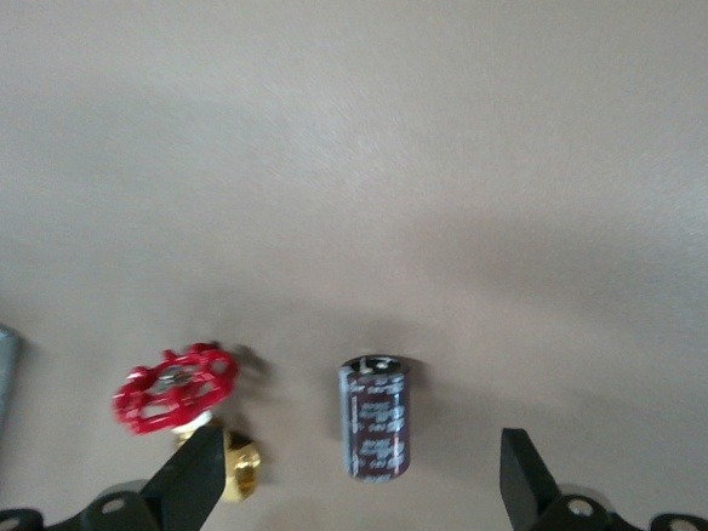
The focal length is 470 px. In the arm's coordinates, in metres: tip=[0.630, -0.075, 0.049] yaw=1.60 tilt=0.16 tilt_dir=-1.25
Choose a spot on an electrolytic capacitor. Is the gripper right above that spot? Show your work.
Electrolytic capacitor: at (375, 418)
Spot straight below the gripper: (377, 418)
Error right in the picture: about -0.001 m
Error up in the picture: about -0.001 m
Picture right, in the arm's axes = (cos(yaw), sin(yaw)) = (cos(1.60), sin(1.60)) = (-0.029, 1.000)
Picture up, in the arm's axes = (-sin(yaw), cos(yaw)) = (-1.000, -0.029)
Move = error right * picture right + error up * picture up = -0.001 * (-0.029, 1.000) + (-0.001) * (-1.000, -0.029) = (0.001, -0.001) m
New position = tip + move = (0.630, -0.075) + (0.001, -0.001) = (0.631, -0.076) m
Distance to move = sqrt(0.001^2 + (-0.001)^2) = 0.001 m
Lined up (within 0.02 m)? 0.001 < 0.02, so yes
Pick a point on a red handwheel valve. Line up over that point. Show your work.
Red handwheel valve: at (182, 398)
Spot straight below the gripper: (377, 418)
Error right in the picture: about -0.078 m
Error up in the picture: about 0.010 m
Picture right, in the arm's axes = (cos(yaw), sin(yaw)) = (cos(1.60), sin(1.60)) = (-0.029, 1.000)
Picture up, in the arm's axes = (-sin(yaw), cos(yaw)) = (-1.000, -0.029)
Move = error right * picture right + error up * picture up = -0.078 * (-0.029, 1.000) + 0.010 * (-1.000, -0.029) = (-0.008, -0.078) m
New position = tip + move = (0.630, -0.075) + (-0.008, -0.078) = (0.622, -0.153) m
Distance to move = sqrt((-0.008)^2 + (-0.078)^2) = 0.078 m
Lined up to begin with (within 0.02 m)? 0.078 >= 0.02, so no
